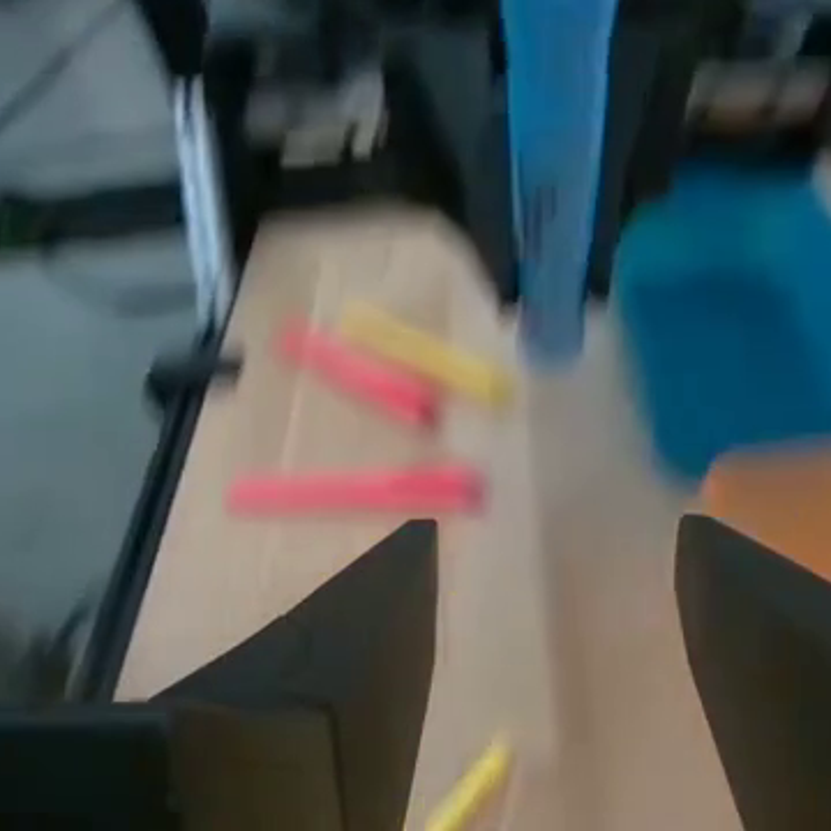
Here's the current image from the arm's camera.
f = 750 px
How much further along its pointing direction must the tool tip go to reach the level of the red marker at pixel <384, 384>? Roughly is fine. approximately 319 millimetres
Find the left/right offset of the red marker at pixel <384, 384> relative to the tips of the gripper. Roughly is fine. 75 millimetres left
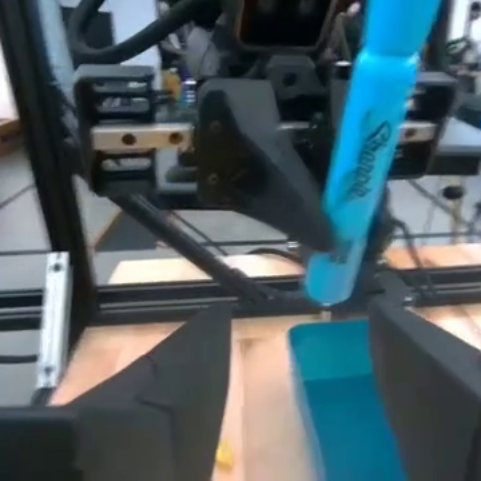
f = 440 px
How much further along its pointing direction must the tool tip go to reach the level of the blue marker at pixel <397, 19>? Roughly is fine. approximately 21 millimetres
Find the left/right offset of the blue marker at pixel <397, 19> relative to the tips of the gripper. Roughly is fine. 22 millimetres right
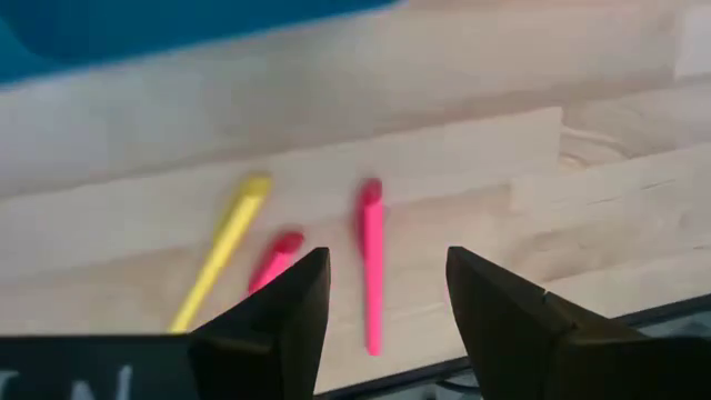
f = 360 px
How much further along its pointing direction must the tool tip go to reach the level of the pink marker at pixel <371, 195>? Roughly is fine. approximately 111 millimetres
Find the left/right offset of the yellow marker at pixel <256, 188> relative to the tips of the gripper. Roughly is fine. 69 millimetres left
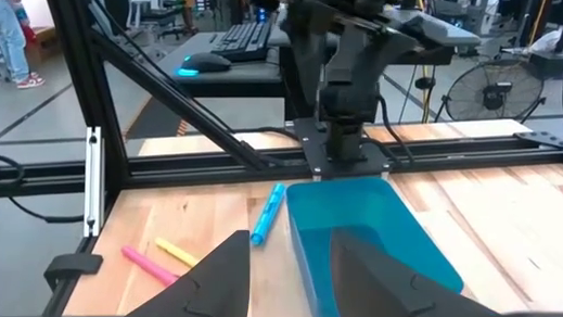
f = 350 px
How much further along its pointing direction must the tool tip go to reach the level of the yellow marker at pixel <171, 250>? Roughly is fine. approximately 275 millimetres
Find the left/right offset of the yellow marker at pixel <171, 250> relative to the tips of the gripper. Roughly is fine. 118 millimetres left
